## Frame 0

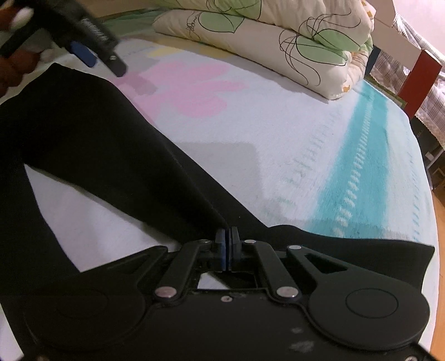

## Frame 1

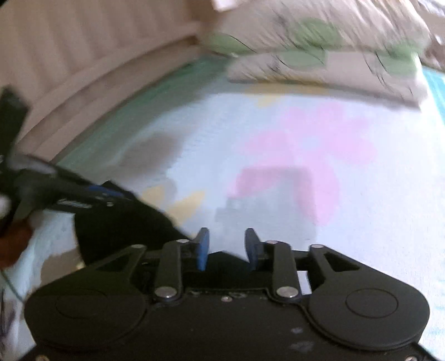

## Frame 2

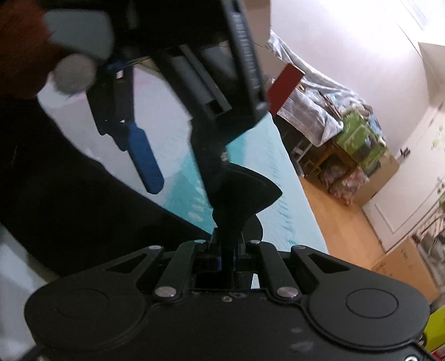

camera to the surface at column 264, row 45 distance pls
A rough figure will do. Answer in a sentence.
The camera is 0.85 meters from the surface at column 264, row 45.
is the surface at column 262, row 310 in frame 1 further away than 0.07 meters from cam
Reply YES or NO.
NO
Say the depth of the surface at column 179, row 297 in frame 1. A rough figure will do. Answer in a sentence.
Its depth is about 0.05 meters.
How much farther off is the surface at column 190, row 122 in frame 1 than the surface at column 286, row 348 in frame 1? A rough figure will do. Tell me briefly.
Roughly 0.47 meters farther from the camera.
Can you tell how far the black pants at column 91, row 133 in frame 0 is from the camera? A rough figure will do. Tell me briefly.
Somewhere near 0.21 meters.
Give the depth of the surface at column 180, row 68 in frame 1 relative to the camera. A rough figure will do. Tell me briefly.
Close to 0.97 meters.
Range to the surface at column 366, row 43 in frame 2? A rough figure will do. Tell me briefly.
1.30 meters.
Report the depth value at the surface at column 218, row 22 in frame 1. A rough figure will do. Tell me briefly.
Roughly 0.52 meters from the viewpoint.
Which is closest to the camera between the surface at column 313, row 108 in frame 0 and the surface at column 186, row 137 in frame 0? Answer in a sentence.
The surface at column 186, row 137 in frame 0 is closer.
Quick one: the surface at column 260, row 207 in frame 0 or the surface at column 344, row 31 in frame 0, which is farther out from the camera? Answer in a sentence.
The surface at column 344, row 31 in frame 0, it's more distant.
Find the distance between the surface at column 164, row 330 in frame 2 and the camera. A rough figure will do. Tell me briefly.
Close to 0.04 meters.
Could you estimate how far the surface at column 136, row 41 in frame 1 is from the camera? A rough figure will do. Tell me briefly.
Looks like 0.73 meters.
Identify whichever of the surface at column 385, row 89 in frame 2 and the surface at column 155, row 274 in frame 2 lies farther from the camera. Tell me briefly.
Looks like the surface at column 385, row 89 in frame 2.
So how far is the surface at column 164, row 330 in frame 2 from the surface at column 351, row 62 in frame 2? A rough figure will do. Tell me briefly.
roughly 2.22 meters
